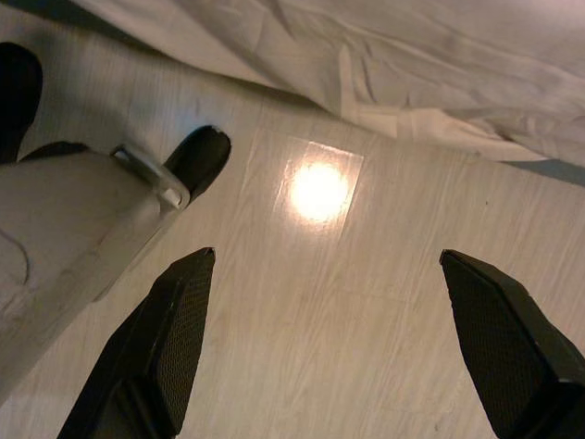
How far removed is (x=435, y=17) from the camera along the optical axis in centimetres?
20.4

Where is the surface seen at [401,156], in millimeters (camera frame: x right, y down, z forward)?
(191, -110, 652)

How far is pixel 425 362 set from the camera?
0.781 meters

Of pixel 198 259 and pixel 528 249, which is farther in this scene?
pixel 528 249

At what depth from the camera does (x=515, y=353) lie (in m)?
0.076

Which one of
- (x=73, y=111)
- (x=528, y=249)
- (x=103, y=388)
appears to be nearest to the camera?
(x=103, y=388)

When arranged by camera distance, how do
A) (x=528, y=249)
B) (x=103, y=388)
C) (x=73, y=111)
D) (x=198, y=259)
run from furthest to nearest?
(x=528, y=249) → (x=73, y=111) → (x=198, y=259) → (x=103, y=388)

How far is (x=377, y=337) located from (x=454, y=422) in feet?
0.989

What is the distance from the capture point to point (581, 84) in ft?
0.766

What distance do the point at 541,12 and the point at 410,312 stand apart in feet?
2.084

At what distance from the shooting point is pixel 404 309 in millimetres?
739

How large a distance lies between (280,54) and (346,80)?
0.182 feet

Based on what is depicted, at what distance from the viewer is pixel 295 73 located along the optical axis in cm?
30.1

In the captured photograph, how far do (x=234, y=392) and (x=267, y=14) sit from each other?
27.62 inches

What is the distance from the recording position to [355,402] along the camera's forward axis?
78.9 centimetres

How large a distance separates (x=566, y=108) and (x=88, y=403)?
33.2 cm

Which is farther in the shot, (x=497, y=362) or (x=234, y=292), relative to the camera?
(x=234, y=292)

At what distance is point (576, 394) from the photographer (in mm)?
65

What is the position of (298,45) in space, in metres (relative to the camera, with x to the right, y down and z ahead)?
(0.004, -0.123, 0.261)

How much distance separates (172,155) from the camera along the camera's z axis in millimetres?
581

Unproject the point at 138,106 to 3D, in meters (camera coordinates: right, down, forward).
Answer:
(-0.234, -0.171, 0.563)

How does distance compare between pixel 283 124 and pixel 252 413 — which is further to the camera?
pixel 252 413

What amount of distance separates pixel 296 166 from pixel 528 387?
56.9 cm
